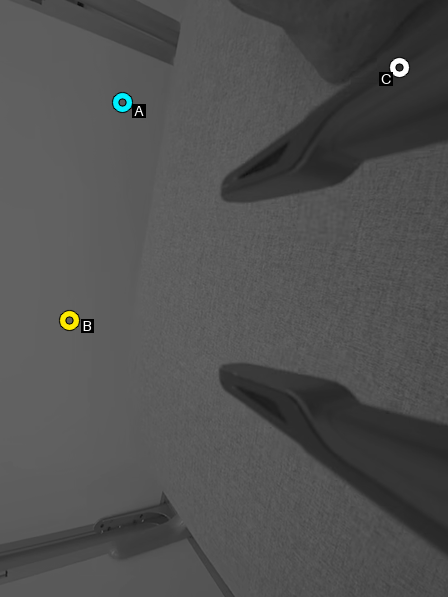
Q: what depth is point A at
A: 689 millimeters
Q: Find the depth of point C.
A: 62 millimeters
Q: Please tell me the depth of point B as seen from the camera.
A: 736 millimeters
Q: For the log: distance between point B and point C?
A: 747 millimeters
